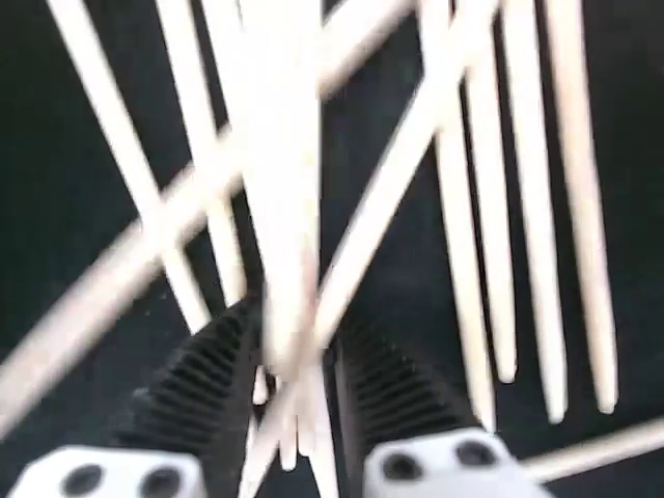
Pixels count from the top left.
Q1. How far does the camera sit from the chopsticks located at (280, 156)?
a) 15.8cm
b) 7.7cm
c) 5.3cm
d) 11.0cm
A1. d

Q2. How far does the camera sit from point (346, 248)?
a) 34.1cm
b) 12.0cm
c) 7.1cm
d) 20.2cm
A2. b

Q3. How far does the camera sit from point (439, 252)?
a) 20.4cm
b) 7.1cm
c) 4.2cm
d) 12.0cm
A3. d

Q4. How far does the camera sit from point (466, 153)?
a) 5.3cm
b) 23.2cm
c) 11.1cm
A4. c

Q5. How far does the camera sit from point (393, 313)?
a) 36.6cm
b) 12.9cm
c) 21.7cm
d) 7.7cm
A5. b

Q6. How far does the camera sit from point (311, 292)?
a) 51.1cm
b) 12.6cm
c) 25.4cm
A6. b

